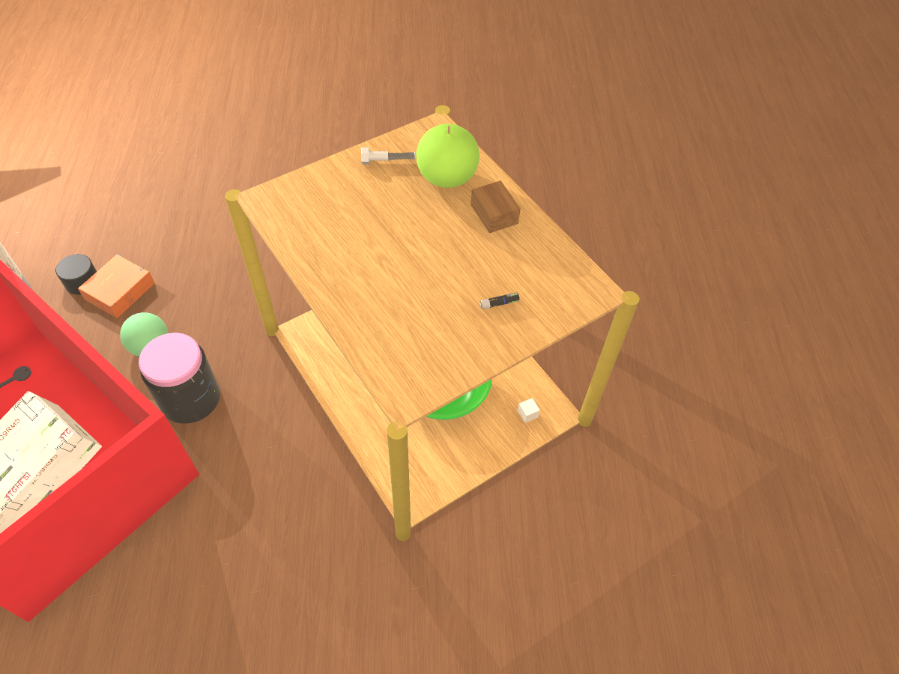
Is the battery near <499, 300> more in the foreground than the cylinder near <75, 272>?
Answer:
yes
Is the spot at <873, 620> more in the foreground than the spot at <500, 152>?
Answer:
yes
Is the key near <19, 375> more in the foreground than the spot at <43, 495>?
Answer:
no
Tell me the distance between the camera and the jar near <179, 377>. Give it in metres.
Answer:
0.979
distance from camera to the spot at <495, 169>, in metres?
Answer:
0.964
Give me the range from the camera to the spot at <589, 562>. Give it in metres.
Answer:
0.970
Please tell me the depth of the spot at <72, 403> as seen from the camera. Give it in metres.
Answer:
1.078
